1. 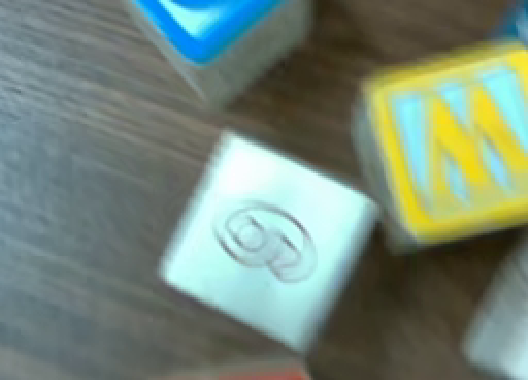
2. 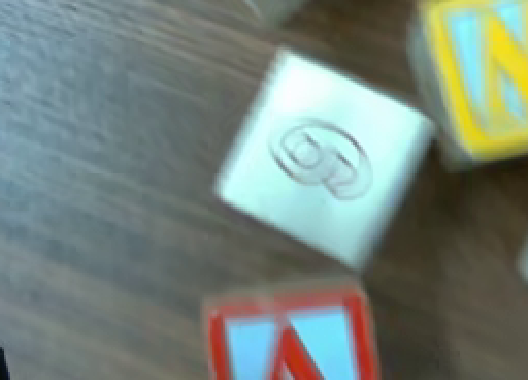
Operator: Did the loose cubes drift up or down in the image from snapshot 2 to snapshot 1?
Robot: down
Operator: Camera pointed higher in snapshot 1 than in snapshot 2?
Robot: yes
